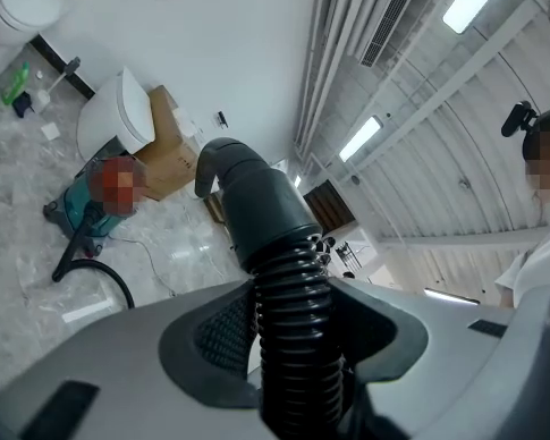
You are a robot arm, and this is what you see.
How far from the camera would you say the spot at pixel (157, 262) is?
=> approx. 1.18 meters
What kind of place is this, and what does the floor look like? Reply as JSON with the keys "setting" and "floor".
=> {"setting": "large indoor room with toilets and an exposed white ceiling", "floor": "shiny grey marbled surface"}
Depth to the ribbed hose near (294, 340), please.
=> approx. 0.08 meters
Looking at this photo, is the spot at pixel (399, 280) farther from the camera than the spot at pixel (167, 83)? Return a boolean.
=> true
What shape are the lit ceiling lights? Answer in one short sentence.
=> The lit ceiling lights are long and rectangular.
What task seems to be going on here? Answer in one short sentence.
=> Someone seems to be handling a vacuum hose with a gripper, perhaps to clean the room.
